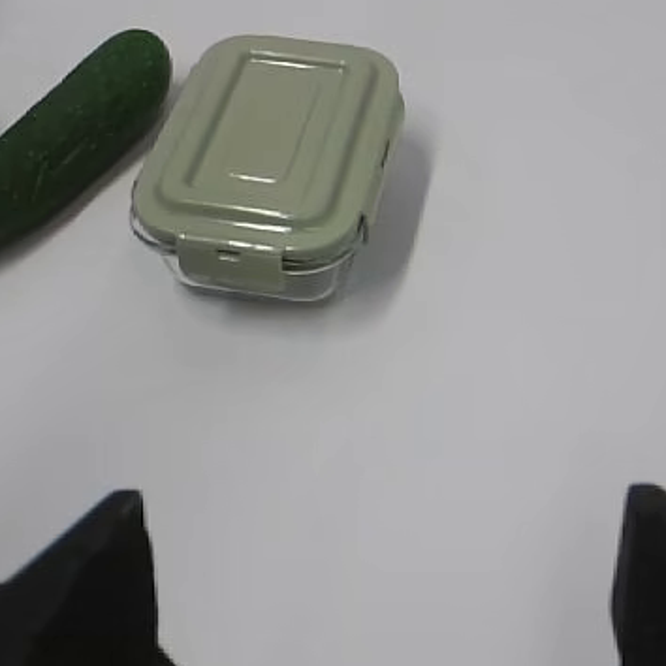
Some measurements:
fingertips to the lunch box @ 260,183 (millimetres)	301
